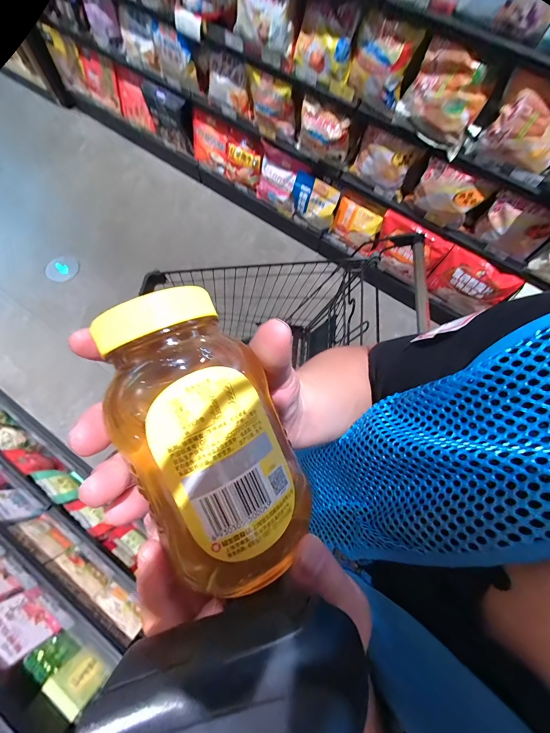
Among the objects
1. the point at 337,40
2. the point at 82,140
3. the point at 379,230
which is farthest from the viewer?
the point at 82,140

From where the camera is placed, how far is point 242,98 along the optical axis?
134.0cm

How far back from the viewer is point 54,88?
6.184ft

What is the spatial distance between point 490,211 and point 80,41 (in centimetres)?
216.5

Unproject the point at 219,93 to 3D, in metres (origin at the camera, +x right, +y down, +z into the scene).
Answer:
(-0.252, -1.247, 1.374)

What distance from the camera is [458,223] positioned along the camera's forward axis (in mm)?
1183

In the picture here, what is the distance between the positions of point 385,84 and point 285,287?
76.4 cm

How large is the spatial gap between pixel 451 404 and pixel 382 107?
1.265 metres

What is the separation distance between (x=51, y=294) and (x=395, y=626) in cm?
193.0

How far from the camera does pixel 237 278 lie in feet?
2.884

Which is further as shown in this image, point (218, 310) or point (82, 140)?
point (82, 140)

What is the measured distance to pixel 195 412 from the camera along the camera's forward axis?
0.128m

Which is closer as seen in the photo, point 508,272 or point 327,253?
point 508,272

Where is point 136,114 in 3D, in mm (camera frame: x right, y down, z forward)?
(-788, -1434, 1715)

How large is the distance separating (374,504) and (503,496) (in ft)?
0.394

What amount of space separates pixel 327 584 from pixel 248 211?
1.907 m

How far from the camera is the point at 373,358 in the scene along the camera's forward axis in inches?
13.31

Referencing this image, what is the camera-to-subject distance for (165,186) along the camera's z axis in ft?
5.662

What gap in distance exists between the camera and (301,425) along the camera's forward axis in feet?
0.817

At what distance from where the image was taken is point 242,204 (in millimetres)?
1776

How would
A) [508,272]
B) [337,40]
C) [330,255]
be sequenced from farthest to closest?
[330,255], [508,272], [337,40]

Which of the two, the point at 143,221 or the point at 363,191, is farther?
the point at 143,221

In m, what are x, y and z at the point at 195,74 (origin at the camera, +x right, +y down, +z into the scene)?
(-0.357, -1.308, 1.349)
